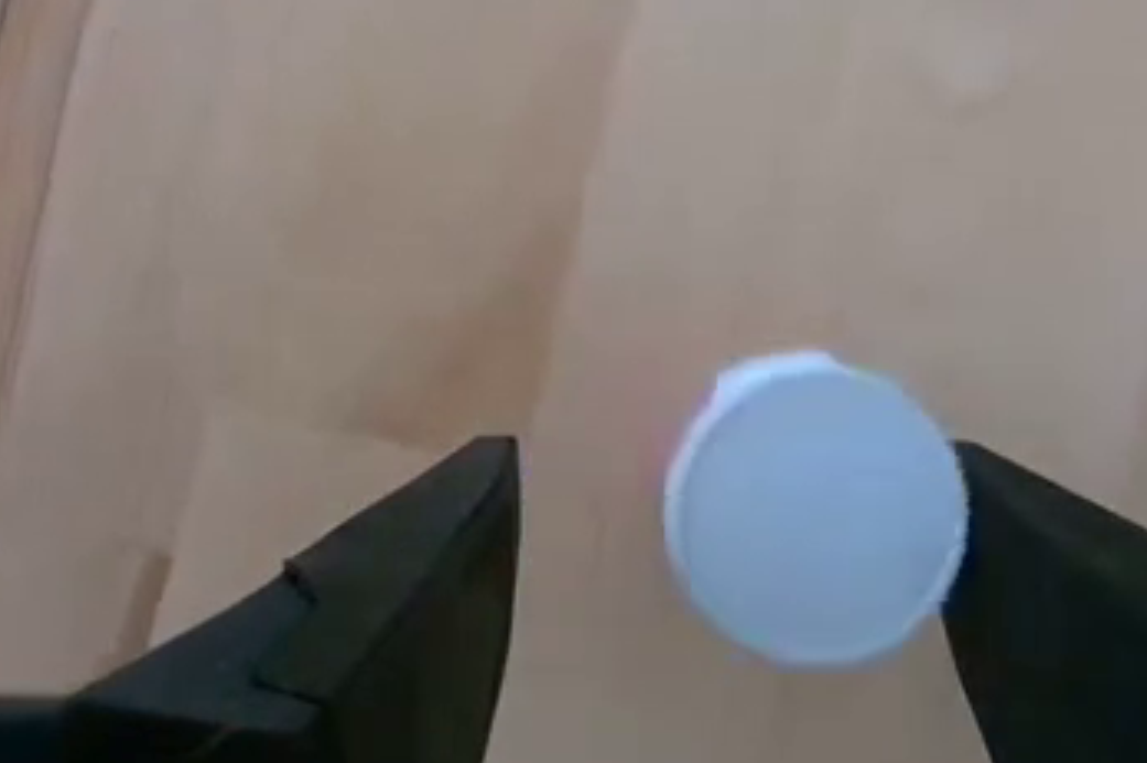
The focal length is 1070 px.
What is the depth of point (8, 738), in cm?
3.4
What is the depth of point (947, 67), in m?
0.16
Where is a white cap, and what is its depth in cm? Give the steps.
Location: (814, 513)
Edge pixels: (675, 449), (955, 576)
Size in the image = √((955 - 675)² + (576 - 449)²) = 307 px
Actual size ≈ 2.5 cm
Distance from the camera = focal length · actual size / size in the image = 1070 · 2.5 / 307 = 8.7 cm
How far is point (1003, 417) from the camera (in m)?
0.16
